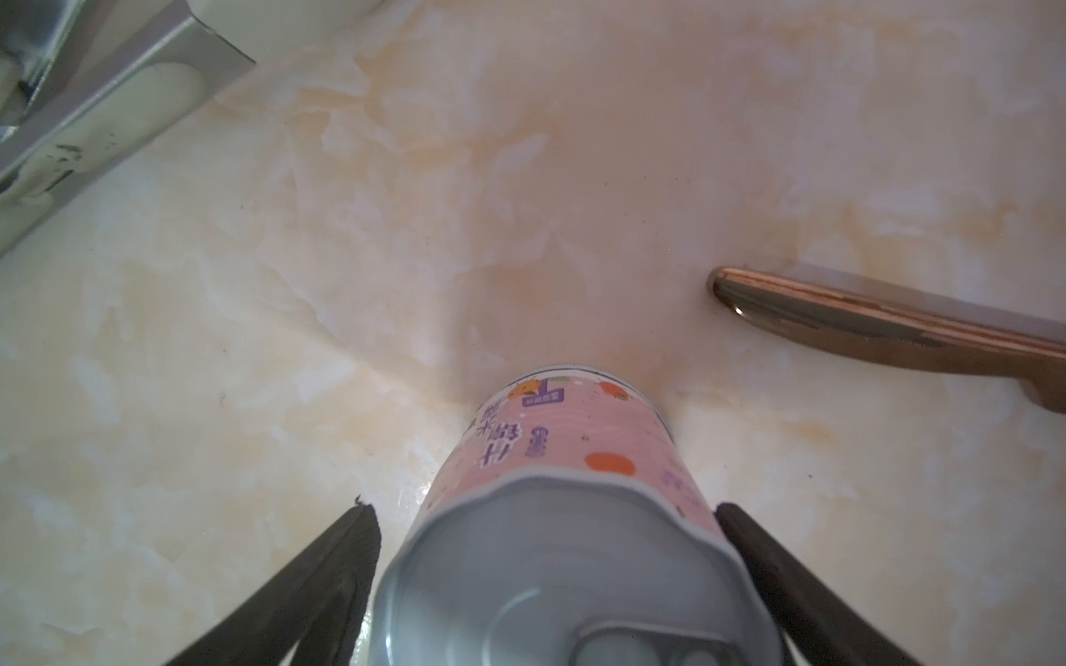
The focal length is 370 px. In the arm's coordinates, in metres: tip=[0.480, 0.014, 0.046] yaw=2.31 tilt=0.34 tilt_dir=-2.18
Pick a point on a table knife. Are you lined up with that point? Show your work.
Table knife: pixel (865, 329)
Spot straight below the gripper: (536, 532)
Offset right in the picture ≈ 0.096 m
Offset up in the picture ≈ 0.044 m
Picture right, in the arm's axes = (cos(yaw), sin(yaw)) = (cos(2.31), sin(2.31)) = (-0.674, 0.739)
Picture up, in the arm's axes = (-sin(yaw), cos(yaw)) = (-0.739, -0.674)
Move = offset right × picture right + offset up × picture up = 0.096 × (-0.674, 0.739) + 0.044 × (-0.739, -0.674) = (-0.097, 0.041) m
Goal = tip + move = (0.480, 0.014) + (-0.097, 0.041) = (0.383, 0.055) m
Length of the move = √((-0.097)² + 0.041²) = 0.105 m
Lined up (within 0.02 m)? 0.105 ≥ 0.02, so no
